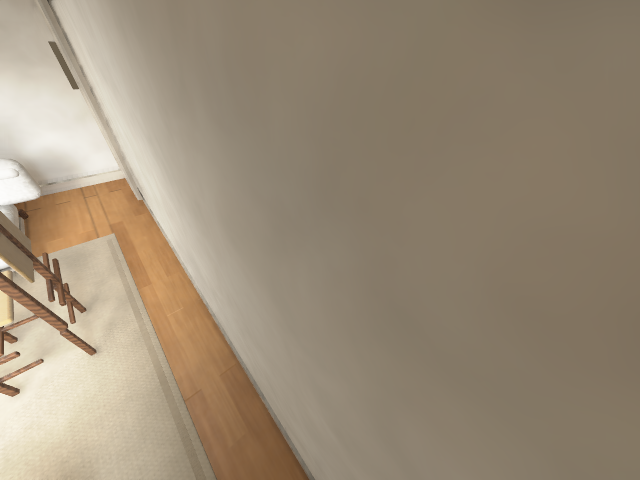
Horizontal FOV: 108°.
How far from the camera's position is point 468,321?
0.21m

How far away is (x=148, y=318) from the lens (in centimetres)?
226.8

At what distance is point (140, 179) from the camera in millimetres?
2454

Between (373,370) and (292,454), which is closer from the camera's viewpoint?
(373,370)

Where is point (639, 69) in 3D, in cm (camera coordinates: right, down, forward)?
(13.3, -7.1, 9.8)

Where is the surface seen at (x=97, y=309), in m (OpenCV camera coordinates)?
(-2.157, 0.674, 2.274)

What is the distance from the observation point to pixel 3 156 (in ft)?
9.75

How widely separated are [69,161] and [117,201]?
861 millimetres

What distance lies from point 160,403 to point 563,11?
100.90 inches

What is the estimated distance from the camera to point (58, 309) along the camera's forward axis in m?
2.23

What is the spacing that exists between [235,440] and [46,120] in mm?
4397

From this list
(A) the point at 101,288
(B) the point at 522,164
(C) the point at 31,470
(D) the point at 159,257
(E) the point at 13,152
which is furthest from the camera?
(E) the point at 13,152

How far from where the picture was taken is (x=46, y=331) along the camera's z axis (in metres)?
2.08

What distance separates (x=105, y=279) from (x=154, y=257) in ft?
1.58

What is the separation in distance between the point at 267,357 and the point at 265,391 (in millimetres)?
823

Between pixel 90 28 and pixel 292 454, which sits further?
pixel 292 454

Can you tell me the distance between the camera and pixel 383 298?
28.1cm

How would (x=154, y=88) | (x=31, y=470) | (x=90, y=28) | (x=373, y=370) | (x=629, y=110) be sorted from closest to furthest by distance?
(x=629, y=110) < (x=373, y=370) < (x=154, y=88) < (x=90, y=28) < (x=31, y=470)

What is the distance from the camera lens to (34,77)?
9.140 feet

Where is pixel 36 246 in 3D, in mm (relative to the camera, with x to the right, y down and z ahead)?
(-3298, 76, 2730)

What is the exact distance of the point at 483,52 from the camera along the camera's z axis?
0.13 m

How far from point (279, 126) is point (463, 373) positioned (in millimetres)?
346

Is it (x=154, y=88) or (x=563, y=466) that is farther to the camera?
(x=154, y=88)
